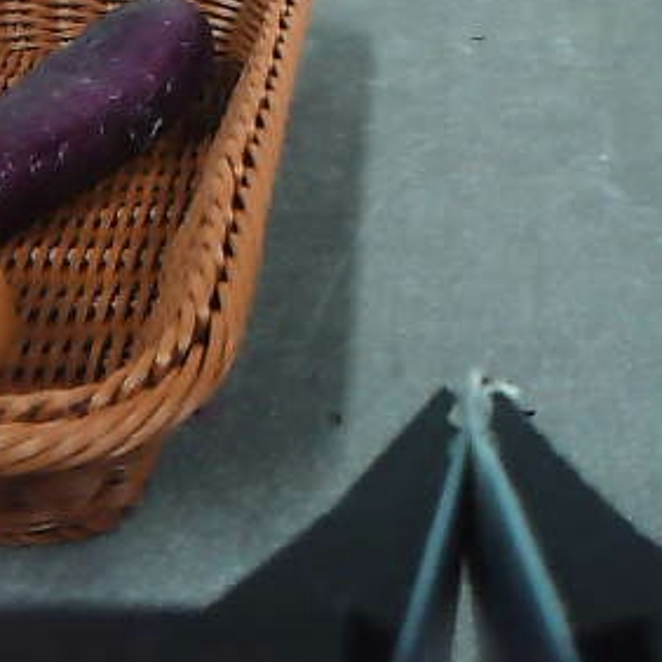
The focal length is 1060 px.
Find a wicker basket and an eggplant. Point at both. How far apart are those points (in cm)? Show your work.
Wicker basket: pixel (130, 285), depth ≈ 31.5 cm
Eggplant: pixel (95, 104), depth ≈ 32.9 cm
Difference in the image plane ≈ 5.7 cm
Depth difference = 32.9 - 31.5 = 1.4 cm
Straight-line distance = √(difference in the image plane² + depth difference²) = √(5.7² + 1.4²) = 5.9 cm
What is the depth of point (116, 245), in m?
0.330
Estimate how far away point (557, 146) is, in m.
0.416
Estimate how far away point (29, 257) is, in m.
0.322
